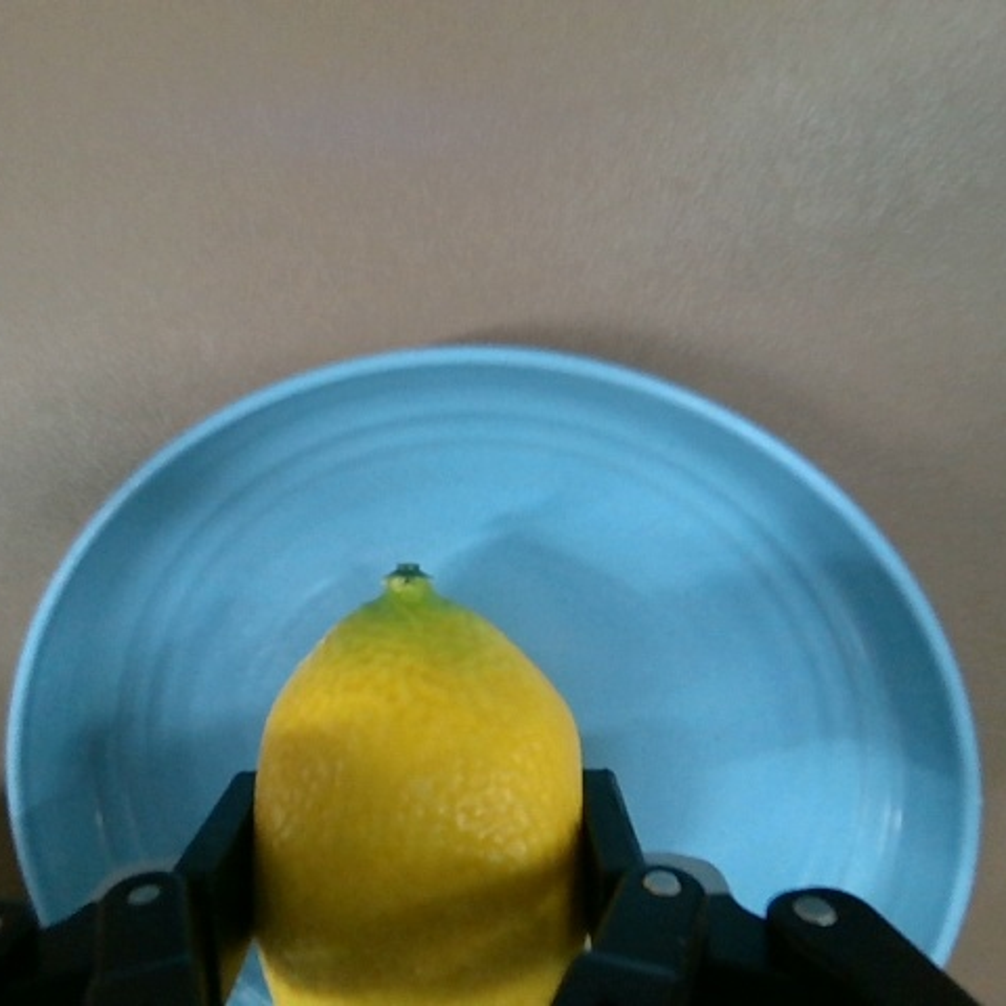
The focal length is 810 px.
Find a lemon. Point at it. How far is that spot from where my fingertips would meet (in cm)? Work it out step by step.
Where the fingertips would meet: at (425, 801), depth ≈ 16.4 cm
Lemon: at (420, 784), depth ≈ 12.2 cm
Ahead = object depth - fingertip depth = 12.2 - 16.4 = -4.2 cm
Right of the fingertips ≈ 0.2 cm
Down from the fingertips ≈ -1.8 cm
Total distance = √(ahead² + right² + down²) = √((-4.2)² + 0.2² + (-1.8)²) = 4.6 cm
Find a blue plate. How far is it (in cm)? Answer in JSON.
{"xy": [736, 638], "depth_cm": 16.4}
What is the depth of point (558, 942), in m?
0.12
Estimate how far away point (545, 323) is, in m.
0.16
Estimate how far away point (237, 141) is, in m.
0.16
